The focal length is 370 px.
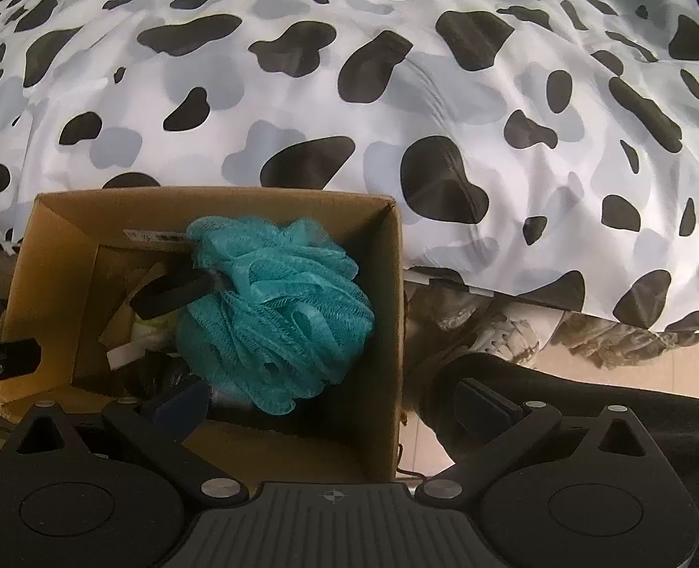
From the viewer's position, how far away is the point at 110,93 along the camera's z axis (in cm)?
24.0

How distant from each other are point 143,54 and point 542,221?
1.205ft

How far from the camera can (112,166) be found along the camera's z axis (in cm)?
24.3

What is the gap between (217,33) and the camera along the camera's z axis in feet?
0.867

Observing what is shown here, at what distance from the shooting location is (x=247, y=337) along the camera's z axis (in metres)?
0.176

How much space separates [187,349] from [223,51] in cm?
23.4

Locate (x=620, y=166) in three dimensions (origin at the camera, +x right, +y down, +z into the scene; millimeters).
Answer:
(234, -102, 253)

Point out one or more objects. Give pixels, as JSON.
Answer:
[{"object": "teal mesh bath loofah", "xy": [273, 313]}]

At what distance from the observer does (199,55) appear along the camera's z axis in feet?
0.824

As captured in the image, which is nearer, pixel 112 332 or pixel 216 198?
pixel 216 198

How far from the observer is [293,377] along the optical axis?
0.191m

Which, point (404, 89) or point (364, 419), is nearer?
point (364, 419)

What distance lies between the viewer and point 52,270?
22.4 cm

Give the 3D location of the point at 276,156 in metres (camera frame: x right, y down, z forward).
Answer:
(-0.050, -0.088, 0.247)

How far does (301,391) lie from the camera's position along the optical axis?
0.648 ft

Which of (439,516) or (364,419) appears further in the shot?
(364,419)

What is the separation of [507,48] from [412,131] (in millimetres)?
138

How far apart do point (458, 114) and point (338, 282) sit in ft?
0.508
